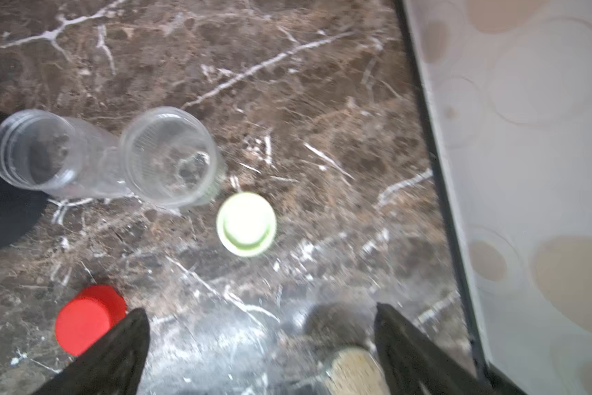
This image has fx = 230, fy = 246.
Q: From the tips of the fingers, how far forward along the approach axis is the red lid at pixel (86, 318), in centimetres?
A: 12 centimetres
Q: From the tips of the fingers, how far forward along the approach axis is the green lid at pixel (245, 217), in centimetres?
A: 20 centimetres
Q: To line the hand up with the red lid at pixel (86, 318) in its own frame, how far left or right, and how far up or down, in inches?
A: left 8 inches, then down 7 inches
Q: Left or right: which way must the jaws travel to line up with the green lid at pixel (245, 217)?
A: left
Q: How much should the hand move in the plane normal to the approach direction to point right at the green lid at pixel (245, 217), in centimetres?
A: left 2 centimetres, then down 9 centimetres
